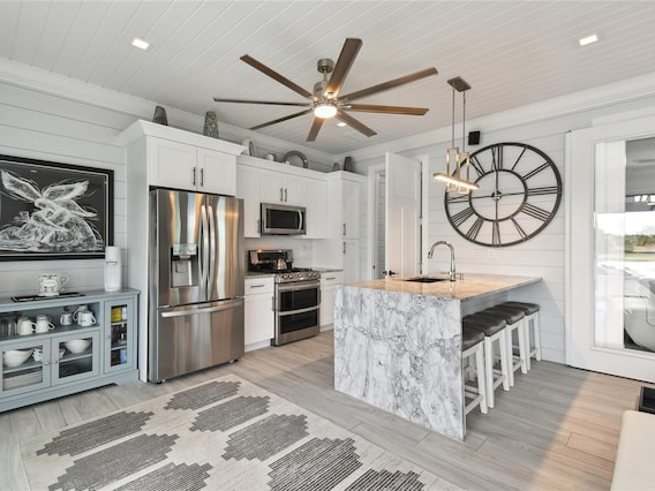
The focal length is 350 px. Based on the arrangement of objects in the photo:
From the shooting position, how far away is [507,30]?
2.49 meters

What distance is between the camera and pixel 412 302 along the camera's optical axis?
250 centimetres

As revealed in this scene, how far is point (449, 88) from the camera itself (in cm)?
337

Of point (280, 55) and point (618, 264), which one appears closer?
point (280, 55)

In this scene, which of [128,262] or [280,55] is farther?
[128,262]

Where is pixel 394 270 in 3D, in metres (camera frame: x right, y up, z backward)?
(0.77, -0.29, -4.03)

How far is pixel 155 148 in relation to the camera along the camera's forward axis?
3154 millimetres

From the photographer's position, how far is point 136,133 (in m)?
3.16

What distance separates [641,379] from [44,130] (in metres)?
5.82

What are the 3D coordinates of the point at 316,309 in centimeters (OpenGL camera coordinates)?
(-16, -87, -476)

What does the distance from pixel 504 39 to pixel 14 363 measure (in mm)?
4401

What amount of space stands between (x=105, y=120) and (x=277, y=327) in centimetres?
288

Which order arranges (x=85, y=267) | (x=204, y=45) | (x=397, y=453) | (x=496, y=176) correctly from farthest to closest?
(x=496, y=176), (x=85, y=267), (x=204, y=45), (x=397, y=453)

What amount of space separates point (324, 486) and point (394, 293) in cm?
129

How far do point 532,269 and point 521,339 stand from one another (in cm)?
88

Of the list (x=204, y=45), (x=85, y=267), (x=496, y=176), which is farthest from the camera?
(x=496, y=176)

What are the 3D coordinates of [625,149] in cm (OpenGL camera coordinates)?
(283, 91, -341)

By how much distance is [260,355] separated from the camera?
3.95 m

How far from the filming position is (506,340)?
9.92 ft

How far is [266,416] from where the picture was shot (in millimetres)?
2548

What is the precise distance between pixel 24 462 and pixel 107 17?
9.22 feet

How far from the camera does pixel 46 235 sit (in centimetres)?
300

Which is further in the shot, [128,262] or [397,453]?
[128,262]
